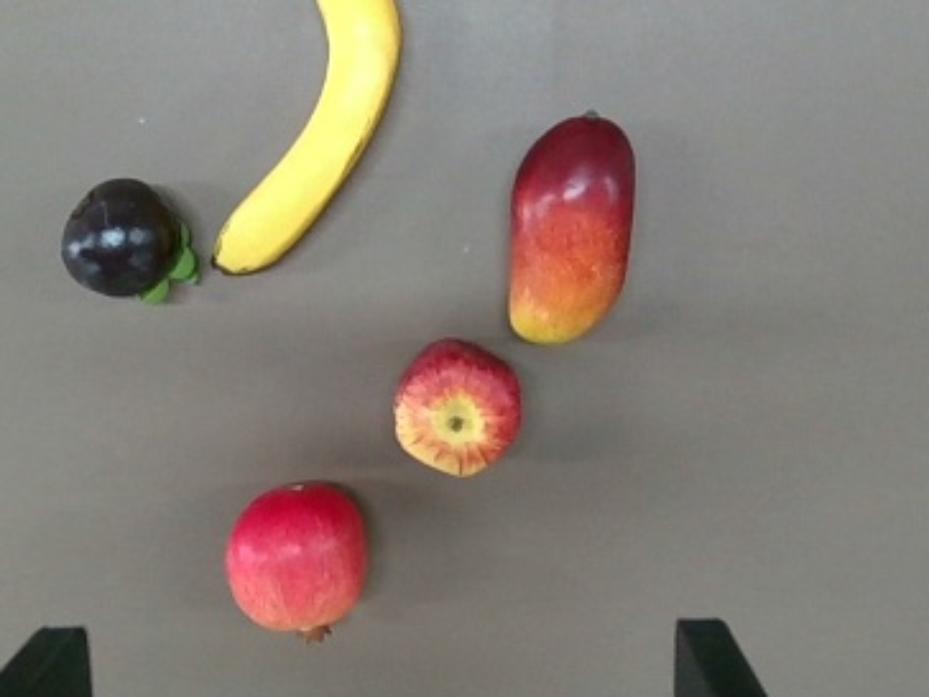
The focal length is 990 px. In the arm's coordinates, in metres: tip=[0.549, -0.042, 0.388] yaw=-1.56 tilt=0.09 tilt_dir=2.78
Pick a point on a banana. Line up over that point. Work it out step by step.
Banana: pixel (294, 195)
Going straight down, the gripper lands at: (457, 259)
Gap right in the image: about -0.083 m
Gap up in the image: about 0.041 m
Image right, in the arm's axes = (cos(yaw), sin(yaw)) = (cos(-1.56), sin(-1.56)) = (0.011, -1.000)
Image up, in the arm's axes = (-sin(yaw), cos(yaw)) = (1.000, 0.011)
Move = gap right * image right + gap up * image up = -0.083 * (0.011, -1.000) + 0.041 * (1.000, 0.011) = (0.040, 0.083) m
Goal = tip + move = (0.549, -0.042) + (0.040, 0.083) = (0.589, 0.041) m
Length of the move = sqrt(0.040^2 + 0.083^2) = 0.092 m
Already lined up (within 0.02 m)? 0.092 >= 0.02, so no
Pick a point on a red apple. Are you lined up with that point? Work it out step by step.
Red apple: pixel (458, 402)
Going straight down, the gripper lands at: (457, 259)
Gap right in the image: about 0.001 m
Gap up in the image: about -0.065 m
Image right, in the arm's axes = (cos(yaw), sin(yaw)) = (cos(-1.56), sin(-1.56)) = (0.011, -1.000)
Image up, in the arm's axes = (-sin(yaw), cos(yaw)) = (1.000, 0.011)
Move = gap right * image right + gap up * image up = 0.001 * (0.011, -1.000) + (-0.065) * (1.000, 0.011) = (-0.065, -0.002) m
Goal = tip + move = (0.549, -0.042) + (-0.065, -0.002) = (0.484, -0.044) m
Length of the move = sqrt((-0.065)^2 + (-0.002)^2) = 0.065 m
Lined up (within 0.02 m)? 0.065 >= 0.02, so no
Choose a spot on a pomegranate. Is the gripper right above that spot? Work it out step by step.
Pomegranate: pixel (294, 560)
Going straight down, the gripper lands at: (457, 259)
Gap right in the image: about -0.087 m
Gap up in the image: about -0.149 m
Image right, in the arm's axes = (cos(yaw), sin(yaw)) = (cos(-1.56), sin(-1.56)) = (0.011, -1.000)
Image up, in the arm's axes = (-sin(yaw), cos(yaw)) = (1.000, 0.011)
Move = gap right * image right + gap up * image up = -0.087 * (0.011, -1.000) + (-0.149) * (1.000, 0.011) = (-0.150, 0.085) m
Goal = tip + move = (0.549, -0.042) + (-0.150, 0.085) = (0.399, 0.043) m
Length of the move = sqrt((-0.150)^2 + 0.085^2) = 0.172 m
Lined up (within 0.02 m)? 0.172 >= 0.02, so no
